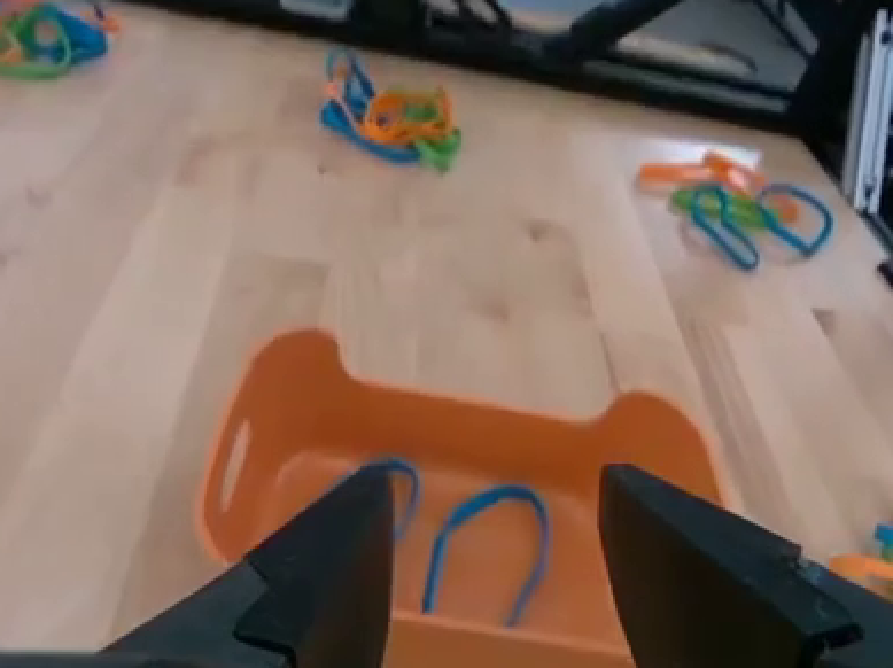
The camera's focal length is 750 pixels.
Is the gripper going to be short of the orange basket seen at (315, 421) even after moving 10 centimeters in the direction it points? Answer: yes
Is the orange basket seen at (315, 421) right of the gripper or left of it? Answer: left
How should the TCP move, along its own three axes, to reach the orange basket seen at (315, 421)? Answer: left 5.3 centimeters / down 5.1 centimeters / forward 15.3 centimeters
